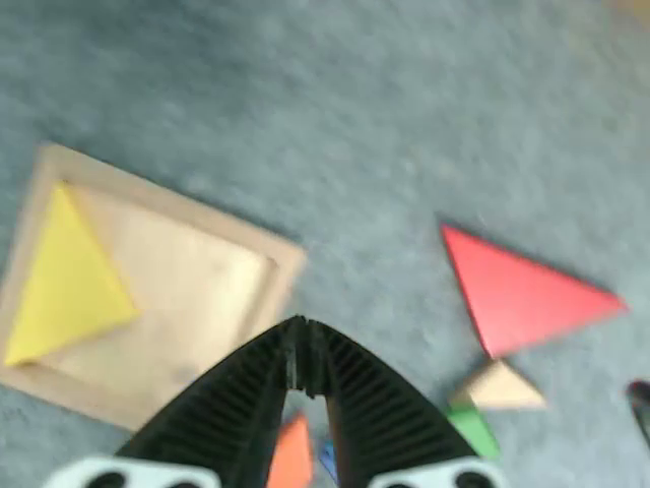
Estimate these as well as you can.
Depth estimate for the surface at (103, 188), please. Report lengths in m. 0.20 m
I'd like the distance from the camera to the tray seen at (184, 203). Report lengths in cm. 20 cm
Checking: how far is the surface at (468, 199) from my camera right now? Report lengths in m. 0.21 m
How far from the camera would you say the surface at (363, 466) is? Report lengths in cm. 8 cm
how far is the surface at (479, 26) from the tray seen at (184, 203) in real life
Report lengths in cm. 15 cm
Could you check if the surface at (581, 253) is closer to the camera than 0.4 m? Yes
